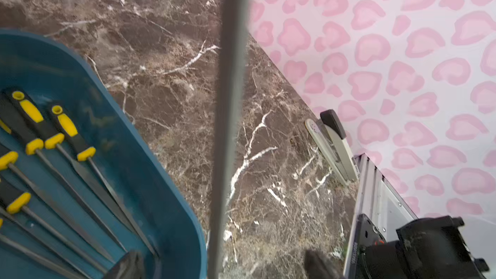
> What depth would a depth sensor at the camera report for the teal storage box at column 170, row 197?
roughly 20.6 centimetres
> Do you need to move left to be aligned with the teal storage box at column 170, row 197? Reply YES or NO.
YES
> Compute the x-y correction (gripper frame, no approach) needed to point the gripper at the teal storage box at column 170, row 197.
left: 4.6 centimetres and down: 5.4 centimetres
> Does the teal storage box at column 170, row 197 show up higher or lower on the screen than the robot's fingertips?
higher
